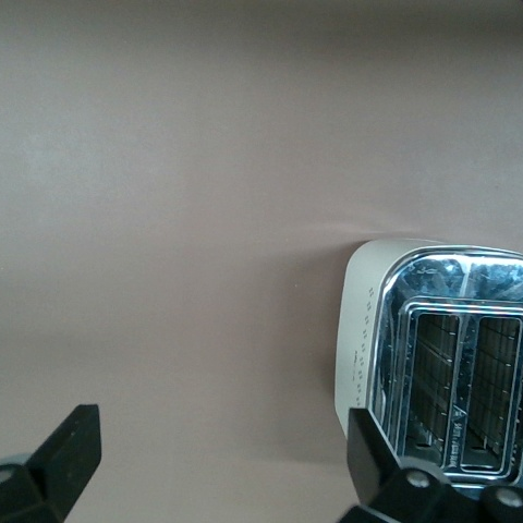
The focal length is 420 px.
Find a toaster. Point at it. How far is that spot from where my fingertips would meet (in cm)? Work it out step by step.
Where the fingertips would meet: at (228, 416), depth ≈ 16.4 cm
Toaster: at (445, 329), depth ≈ 37.6 cm
Ahead = object depth - fingertip depth = 37.6 - 16.4 = 21.2 cm
Right of the fingertips ≈ 18.0 cm
Down from the fingertips ≈ 0.0 cm
Distance = √(ahead² + right² + down²) = √(21.2² + 18.0² + 0.0²) = 27.8 cm
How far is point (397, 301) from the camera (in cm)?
35.2
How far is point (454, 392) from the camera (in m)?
0.36
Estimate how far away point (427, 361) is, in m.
0.40
